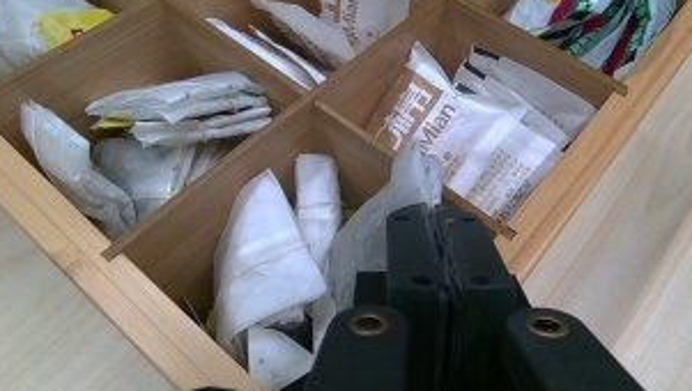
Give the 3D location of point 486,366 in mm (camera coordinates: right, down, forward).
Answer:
(23, 28, 79)

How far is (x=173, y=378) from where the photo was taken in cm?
10.8

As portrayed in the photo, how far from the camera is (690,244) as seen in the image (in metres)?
0.206

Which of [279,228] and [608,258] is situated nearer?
[279,228]

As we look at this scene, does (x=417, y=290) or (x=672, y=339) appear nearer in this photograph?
(x=417, y=290)

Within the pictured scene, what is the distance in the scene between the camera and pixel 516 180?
174mm

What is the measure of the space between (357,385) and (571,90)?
141 mm

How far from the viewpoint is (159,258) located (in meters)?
0.136

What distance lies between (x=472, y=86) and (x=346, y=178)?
6.5cm

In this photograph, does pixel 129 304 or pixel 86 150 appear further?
pixel 86 150

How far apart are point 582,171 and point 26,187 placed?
0.149m

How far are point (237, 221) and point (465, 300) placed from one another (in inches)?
3.22

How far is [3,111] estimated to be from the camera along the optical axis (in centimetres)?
15.7

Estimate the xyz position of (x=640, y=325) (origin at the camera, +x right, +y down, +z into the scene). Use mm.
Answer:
(117, 52, 186)

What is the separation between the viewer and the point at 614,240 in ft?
0.682

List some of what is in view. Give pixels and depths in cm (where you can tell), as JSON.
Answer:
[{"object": "white tea bag", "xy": [373, 235]}, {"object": "box wall", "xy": [28, 194], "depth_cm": 13.4}]

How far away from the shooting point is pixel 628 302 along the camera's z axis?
7.55 inches

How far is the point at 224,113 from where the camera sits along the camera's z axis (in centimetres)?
15.6
